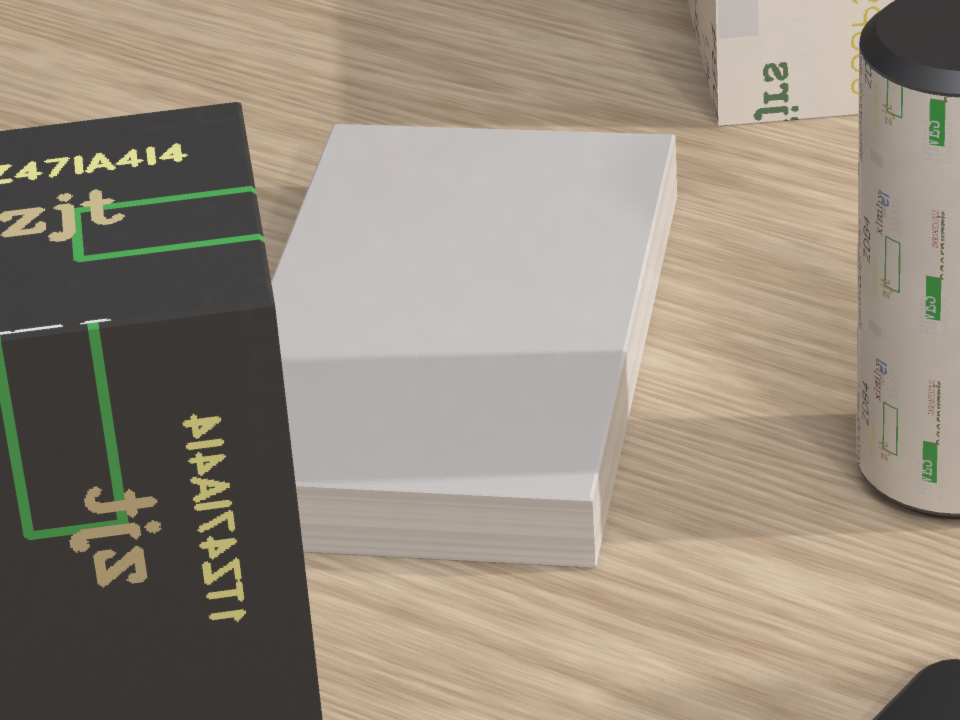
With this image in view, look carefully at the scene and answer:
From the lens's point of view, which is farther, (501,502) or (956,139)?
(501,502)

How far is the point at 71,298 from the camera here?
0.542 metres

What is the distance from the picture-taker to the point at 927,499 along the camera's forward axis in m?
0.842

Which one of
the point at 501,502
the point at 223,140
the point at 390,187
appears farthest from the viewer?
the point at 390,187

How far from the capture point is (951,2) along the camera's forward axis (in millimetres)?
802

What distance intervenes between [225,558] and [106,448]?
0.032 metres

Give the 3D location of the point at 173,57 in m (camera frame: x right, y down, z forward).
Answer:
(-0.102, -0.101, 1.083)

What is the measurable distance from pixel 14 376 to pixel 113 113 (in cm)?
52.4

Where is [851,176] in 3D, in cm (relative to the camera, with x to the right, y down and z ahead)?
(11.4, -5.6, 99.4)

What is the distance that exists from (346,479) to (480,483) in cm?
3.5

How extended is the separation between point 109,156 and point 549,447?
0.286 meters

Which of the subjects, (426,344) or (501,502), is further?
(426,344)

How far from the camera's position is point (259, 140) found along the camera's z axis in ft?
3.392

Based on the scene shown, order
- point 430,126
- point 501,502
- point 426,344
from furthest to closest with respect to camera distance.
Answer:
1. point 430,126
2. point 426,344
3. point 501,502

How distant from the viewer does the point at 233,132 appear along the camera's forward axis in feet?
1.919

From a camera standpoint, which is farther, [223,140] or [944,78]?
[944,78]

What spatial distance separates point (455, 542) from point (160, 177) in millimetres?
285

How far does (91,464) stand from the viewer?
0.550 meters

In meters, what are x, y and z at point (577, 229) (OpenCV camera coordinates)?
(0.028, -0.038, 0.934)

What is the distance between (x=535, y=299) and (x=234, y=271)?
0.364m

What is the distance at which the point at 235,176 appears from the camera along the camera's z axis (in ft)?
1.876

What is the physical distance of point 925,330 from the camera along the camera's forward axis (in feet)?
2.668

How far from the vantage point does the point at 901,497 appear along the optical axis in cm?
84.7
